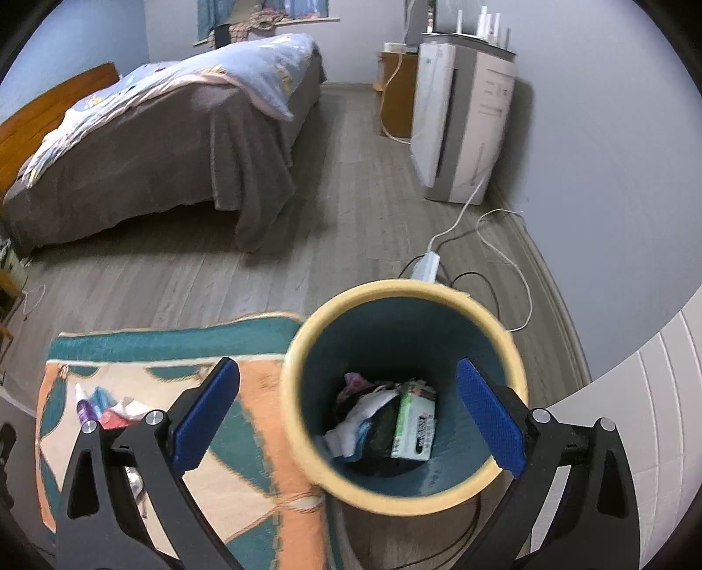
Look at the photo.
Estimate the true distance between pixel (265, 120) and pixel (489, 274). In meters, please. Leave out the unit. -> 0.756
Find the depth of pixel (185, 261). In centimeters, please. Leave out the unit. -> 71.9
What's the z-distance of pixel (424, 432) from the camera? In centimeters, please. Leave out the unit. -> 37.7
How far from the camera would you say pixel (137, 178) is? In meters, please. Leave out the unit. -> 0.583
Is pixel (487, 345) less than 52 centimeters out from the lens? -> Yep
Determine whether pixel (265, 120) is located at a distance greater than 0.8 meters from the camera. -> Nope
